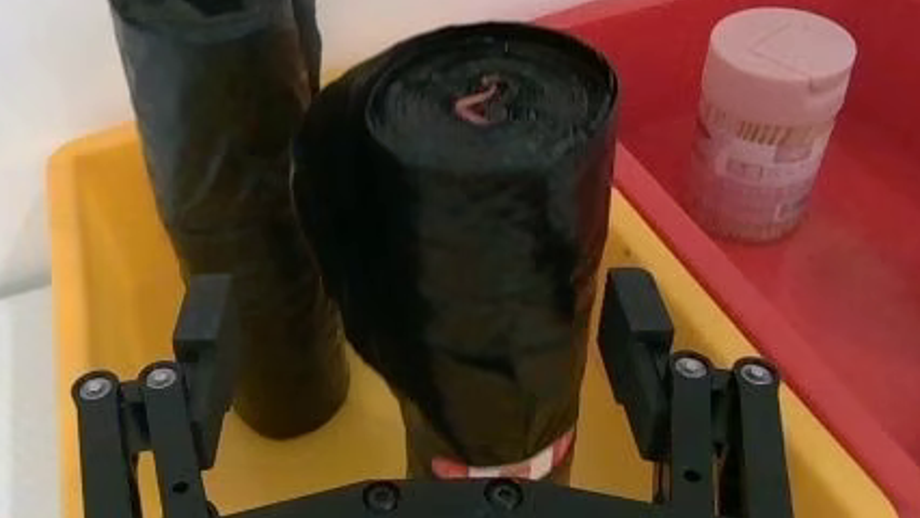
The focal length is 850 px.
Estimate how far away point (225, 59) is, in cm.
19.2
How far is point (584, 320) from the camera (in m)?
0.177
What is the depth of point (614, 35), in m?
0.367
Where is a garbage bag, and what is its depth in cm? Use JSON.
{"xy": [463, 227], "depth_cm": 14.5}
